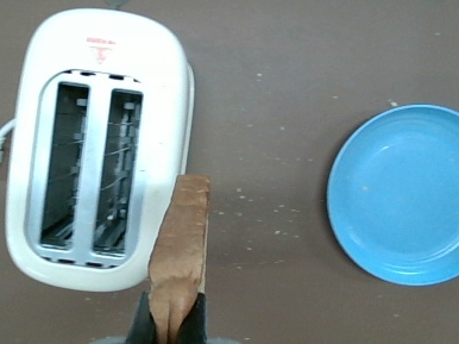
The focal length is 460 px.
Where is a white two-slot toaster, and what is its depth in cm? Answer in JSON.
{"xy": [102, 167], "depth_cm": 35.8}
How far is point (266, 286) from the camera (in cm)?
52.4
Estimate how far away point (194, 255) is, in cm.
16.3
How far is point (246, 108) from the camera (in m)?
0.515
